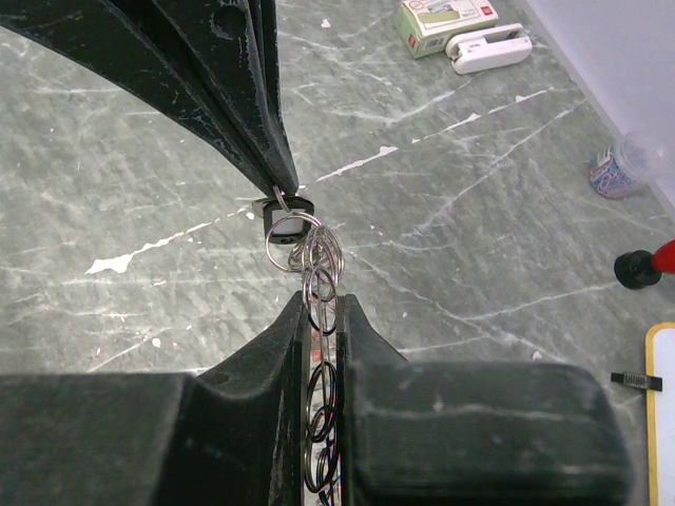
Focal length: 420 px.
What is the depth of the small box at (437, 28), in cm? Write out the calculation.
Real size: about 10.1 cm
Endpoints: (397, 28), (481, 28)
Apparent size = 481 - 397 = 84 px
Depth = focal length * real size / apparent size = 420 * 10.1 / 84 = 50.5 cm
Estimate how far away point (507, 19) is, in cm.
54.3
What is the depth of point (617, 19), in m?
0.487
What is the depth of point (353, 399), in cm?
4.2
